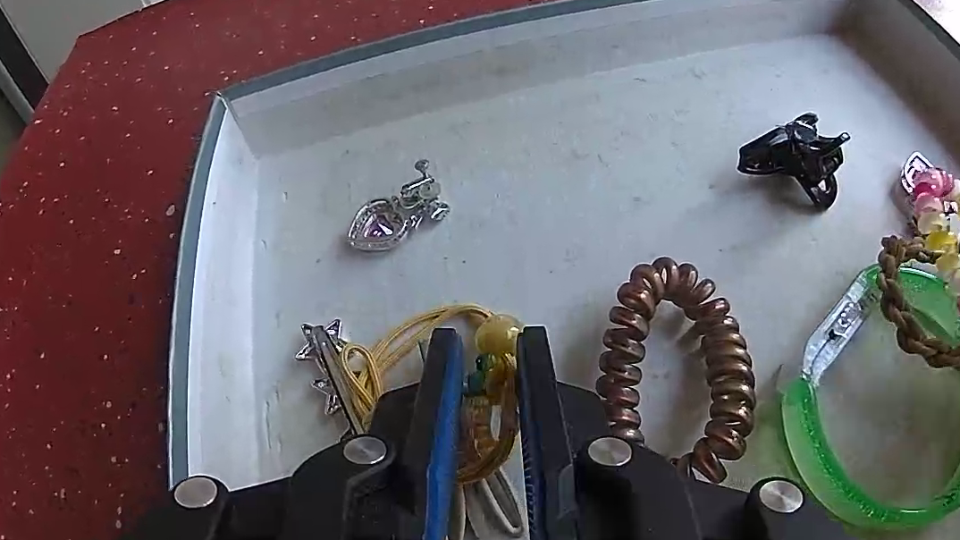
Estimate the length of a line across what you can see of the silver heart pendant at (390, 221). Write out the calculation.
True size ~ 3.3 cm
Edge pixels: (356, 250), (438, 183)
Size in pixels = sqrt((438 - 356)**2 + (250 - 183)**2) = 106 px
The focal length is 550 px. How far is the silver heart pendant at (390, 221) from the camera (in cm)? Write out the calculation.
Distance from the camera = focal length * true size / size in pixels = 550 * 3.3 / 106 = 17.1 cm
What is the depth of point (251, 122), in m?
0.189
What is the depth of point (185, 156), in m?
0.216
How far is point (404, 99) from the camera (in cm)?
19.9
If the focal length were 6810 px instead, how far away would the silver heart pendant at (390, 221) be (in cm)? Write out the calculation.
Distance from the camera = focal length * true size / size in pixels = 6810 * 3.3 / 106 = 212.0 cm
